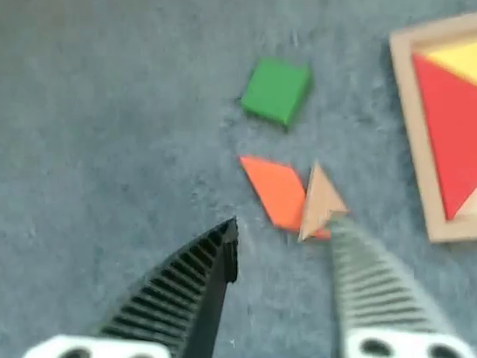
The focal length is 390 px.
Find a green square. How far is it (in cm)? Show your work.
Pixel: (279, 85)
Opposite edges: (265, 117), (287, 63)
Size in pixels = √((287 − 265)² + (117 − 63)²) = 58 px
True size ≈ 3.7 cm
Depth = focal length × true size ÷ size in pixels = 390 × 3.7 ÷ 58 = 24.9 cm
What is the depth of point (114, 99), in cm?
30.0
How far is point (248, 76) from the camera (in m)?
0.263
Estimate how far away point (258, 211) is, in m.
0.245
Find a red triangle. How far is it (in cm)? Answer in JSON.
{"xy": [473, 126], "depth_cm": 20.2}
